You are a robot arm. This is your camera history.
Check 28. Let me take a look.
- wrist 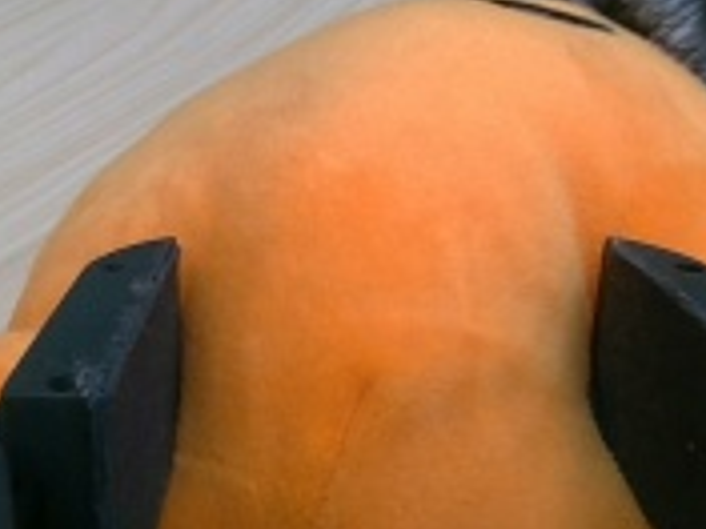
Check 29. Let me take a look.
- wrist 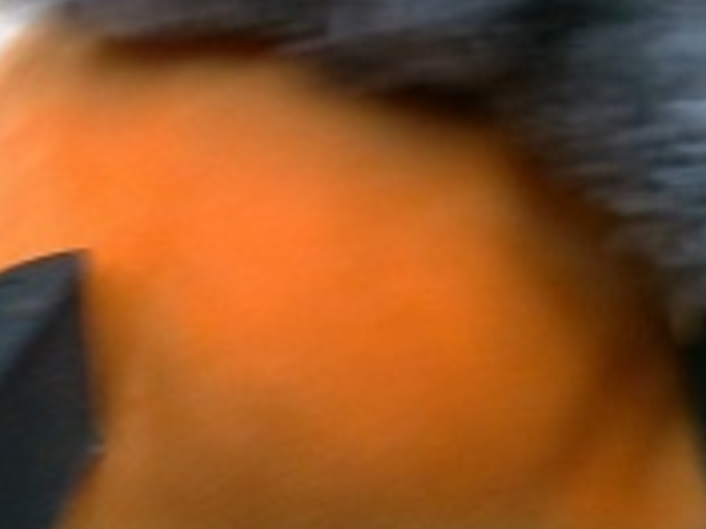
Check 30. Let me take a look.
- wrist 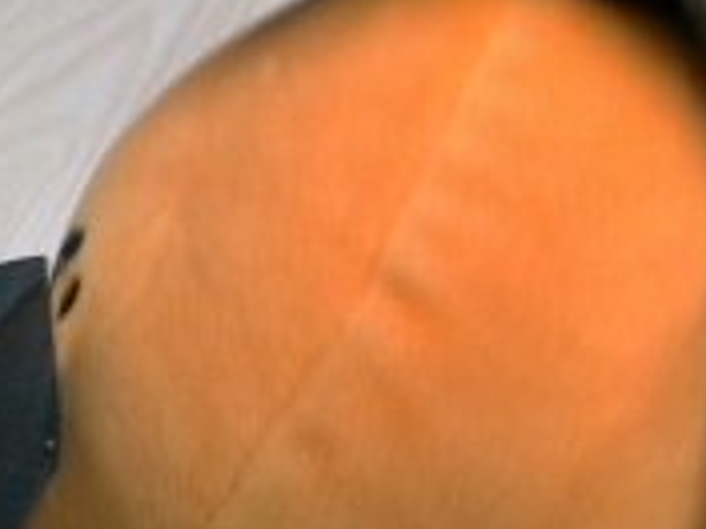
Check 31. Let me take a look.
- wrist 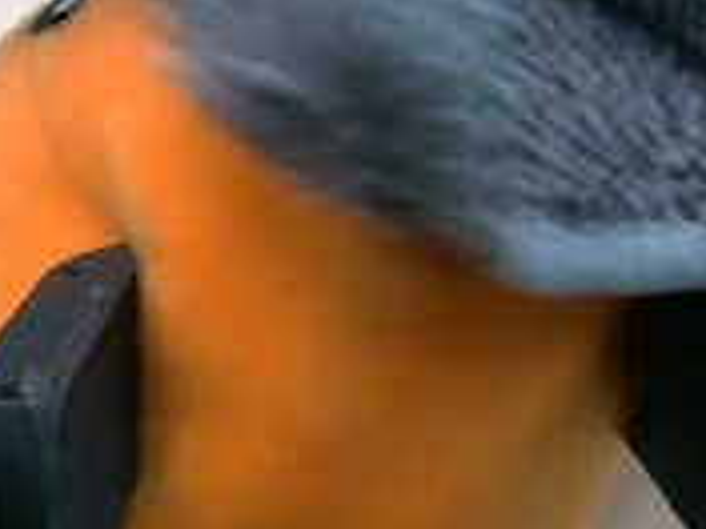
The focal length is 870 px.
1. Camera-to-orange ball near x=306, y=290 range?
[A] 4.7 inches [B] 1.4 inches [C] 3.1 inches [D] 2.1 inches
C
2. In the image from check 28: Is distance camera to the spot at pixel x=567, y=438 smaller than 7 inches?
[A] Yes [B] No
A
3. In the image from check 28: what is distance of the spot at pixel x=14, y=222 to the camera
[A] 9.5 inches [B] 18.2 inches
A
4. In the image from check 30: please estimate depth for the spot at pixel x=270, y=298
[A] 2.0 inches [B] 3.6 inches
B
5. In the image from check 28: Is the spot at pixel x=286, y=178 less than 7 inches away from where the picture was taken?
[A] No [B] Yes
B
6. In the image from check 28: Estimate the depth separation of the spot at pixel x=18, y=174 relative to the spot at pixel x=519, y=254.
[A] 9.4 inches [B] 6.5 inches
B
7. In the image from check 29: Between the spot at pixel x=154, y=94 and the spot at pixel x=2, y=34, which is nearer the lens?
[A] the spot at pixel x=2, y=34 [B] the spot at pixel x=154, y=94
B
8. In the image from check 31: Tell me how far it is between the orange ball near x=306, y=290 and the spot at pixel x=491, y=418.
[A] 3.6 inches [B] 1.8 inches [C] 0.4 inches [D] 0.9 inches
D
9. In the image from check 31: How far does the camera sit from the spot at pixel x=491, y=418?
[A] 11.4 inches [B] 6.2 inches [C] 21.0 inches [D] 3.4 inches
D
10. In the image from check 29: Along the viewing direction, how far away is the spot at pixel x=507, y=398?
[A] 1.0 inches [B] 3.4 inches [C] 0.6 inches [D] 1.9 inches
B
